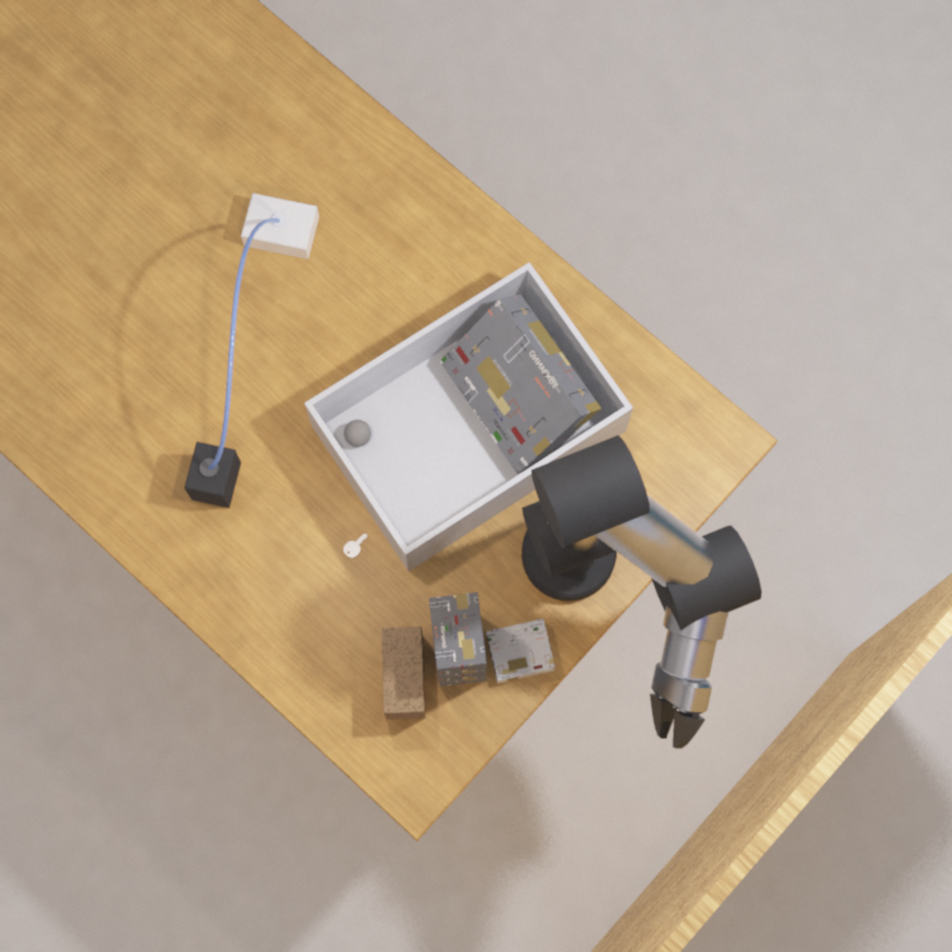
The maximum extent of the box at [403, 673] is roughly 0.12 m.
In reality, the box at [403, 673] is 0.06 m wide.
